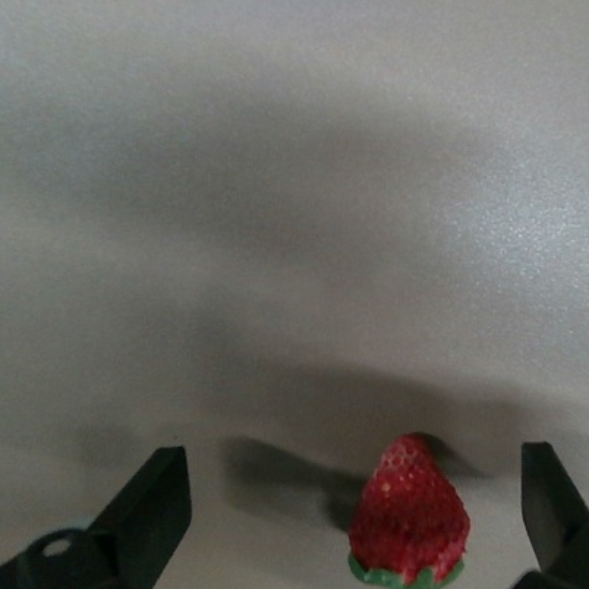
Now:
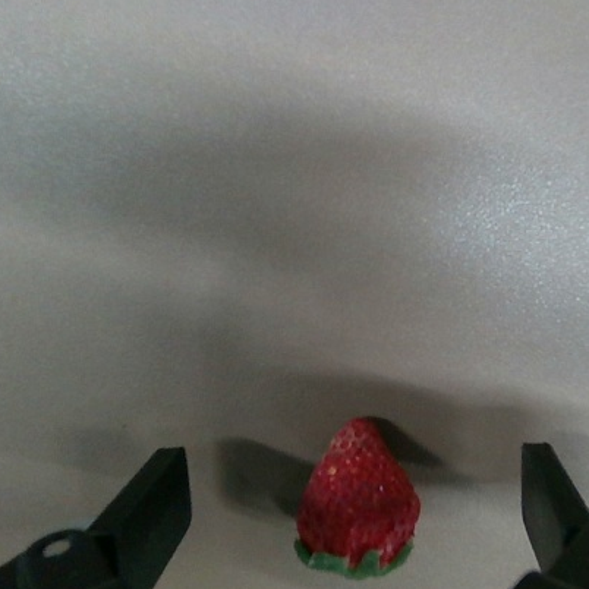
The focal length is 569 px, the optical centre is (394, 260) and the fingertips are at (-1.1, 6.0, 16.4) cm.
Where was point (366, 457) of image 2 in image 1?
[418, 474]
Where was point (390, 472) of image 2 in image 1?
[442, 489]
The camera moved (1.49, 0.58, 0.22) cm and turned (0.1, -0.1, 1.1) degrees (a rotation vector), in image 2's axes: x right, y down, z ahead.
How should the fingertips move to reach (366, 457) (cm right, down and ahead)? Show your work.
Match in image 1: (418, 474)
Lens distortion: small
With the camera's turn undone = (418, 474) rotated by (-0.1, 0.1, -1.1) degrees = (423, 475)
Disparity in x = 423 − 366 = 57 px
Pixels from centre = 423 − 394 = 29 px
Depth = (focal length × move right − pixels from centre × move ahead) ÷ disparity = (569 × 1.49 − 29 × 0.22) ÷ 57 = (847.81 − 6.38) ÷ 57 = 841.43 ÷ 57 = 14.8 cm
Right of the camera = (x − centre x) × depth ÷ focal length = (366 − 394) × 14.8 ÷ 569 = -0.7 cm
Down from the camera = (y − centre y) × depth ÷ focal length = (457 − 260) × 14.8 ÷ 569 = 5.1 cm
From the fingertips = (right, down, depth) − fingertips = (-0.7, 5.1, 14.8) − (-1.1, 6.0, 16.4) = (0.4, -0.9, -1.6) cm
Between the fingers? maybe
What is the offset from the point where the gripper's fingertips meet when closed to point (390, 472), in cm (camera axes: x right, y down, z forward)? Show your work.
Match in image 1: (442, 489)
Lens distortion: small
With the camera's turn undone = (442, 489) rotated by (-0.1, 0.1, -1.1) degrees = (447, 489)
Disparity in x = 447 − 390 = 57 px
Pixels from centre = 447 − 394 = 53 px
Depth = (focal length × move right − pixels from centre × move ahead) ÷ disparity = (569 × 1.49 − 53 × 0.22) ÷ 57 = (847.81 − 11.66) ÷ 57 = 836.15 ÷ 57 = 14.7 cm
Right of the camera = (x − centre x) × depth ÷ focal length = (390 − 394) × 14.7 ÷ 569 = -0.1 cm
Down from the camera = (y − centre y) × depth ÷ focal length = (472 − 260) × 14.7 ÷ 569 = 5.5 cm
From the fingertips = (right, down, depth) − fingertips = (-0.1, 5.5, 14.7) − (-1.1, 6.0, 16.4) = (1.0, -0.5, -1.7) cm
Between the fingers? yes
